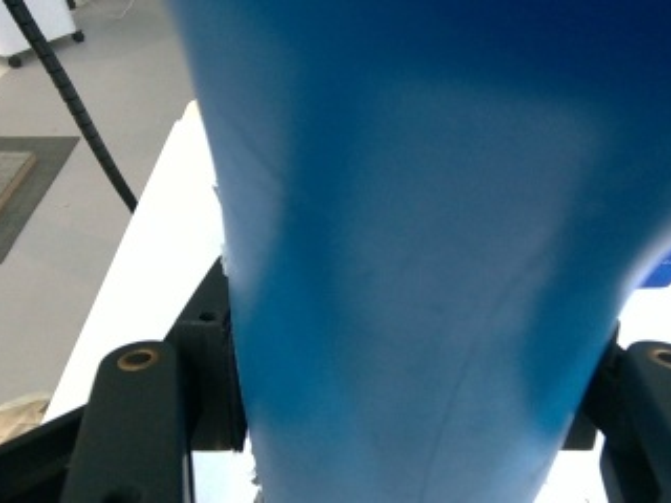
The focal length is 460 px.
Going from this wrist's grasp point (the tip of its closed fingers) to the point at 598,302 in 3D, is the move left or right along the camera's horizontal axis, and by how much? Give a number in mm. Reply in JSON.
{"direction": "right", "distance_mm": 25}

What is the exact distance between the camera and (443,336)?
0.181ft

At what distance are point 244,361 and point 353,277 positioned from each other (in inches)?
1.13

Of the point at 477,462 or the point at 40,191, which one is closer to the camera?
the point at 477,462

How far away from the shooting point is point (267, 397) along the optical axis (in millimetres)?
70

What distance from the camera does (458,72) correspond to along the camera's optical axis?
0.039 metres

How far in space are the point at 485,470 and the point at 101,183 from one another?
1858 mm

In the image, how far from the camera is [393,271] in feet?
0.166

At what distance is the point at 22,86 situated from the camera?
85.04 inches

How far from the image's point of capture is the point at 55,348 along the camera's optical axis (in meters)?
1.209

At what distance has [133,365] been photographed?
0.223ft

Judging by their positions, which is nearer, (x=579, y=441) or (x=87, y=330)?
(x=579, y=441)

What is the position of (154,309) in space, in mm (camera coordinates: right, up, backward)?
(-115, -37, -288)

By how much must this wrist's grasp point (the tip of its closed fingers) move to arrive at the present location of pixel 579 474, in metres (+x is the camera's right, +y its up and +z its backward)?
(0.114, -0.105, -0.115)

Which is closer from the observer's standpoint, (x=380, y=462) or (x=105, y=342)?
(x=380, y=462)

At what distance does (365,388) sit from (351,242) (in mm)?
23

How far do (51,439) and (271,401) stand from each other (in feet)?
0.103

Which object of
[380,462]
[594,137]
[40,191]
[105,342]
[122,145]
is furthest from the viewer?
[122,145]

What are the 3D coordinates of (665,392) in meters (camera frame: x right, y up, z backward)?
(0.045, -0.019, -0.062)

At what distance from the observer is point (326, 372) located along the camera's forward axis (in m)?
0.061

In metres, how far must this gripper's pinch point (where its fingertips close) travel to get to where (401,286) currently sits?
0.061

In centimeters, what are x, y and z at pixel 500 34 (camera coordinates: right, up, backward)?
(1.3, 1.8, -3.7)

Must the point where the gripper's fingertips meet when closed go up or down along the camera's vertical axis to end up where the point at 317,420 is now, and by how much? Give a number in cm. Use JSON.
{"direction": "down", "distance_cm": 1.8}

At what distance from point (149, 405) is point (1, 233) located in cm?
179.0

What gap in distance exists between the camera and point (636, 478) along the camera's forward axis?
0.064 m

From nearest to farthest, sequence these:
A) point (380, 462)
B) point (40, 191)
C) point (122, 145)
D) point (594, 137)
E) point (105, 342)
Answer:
point (594, 137)
point (380, 462)
point (105, 342)
point (40, 191)
point (122, 145)

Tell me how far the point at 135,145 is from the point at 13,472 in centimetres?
190.8
